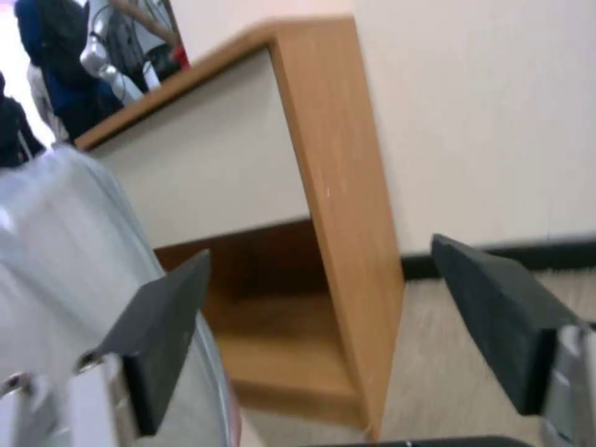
How far is the surface at <377, 142> from me, looking through this camera?
Options: 630 mm | 1053 mm
630 mm

How far is the surface at <368, 263> from me, looking through this camera?
Options: 148 mm | 271 mm | 497 mm | 80 mm
497 mm

How far is the surface at <361, 31> from me, looking through this camera?
Options: 902 mm | 583 mm
583 mm

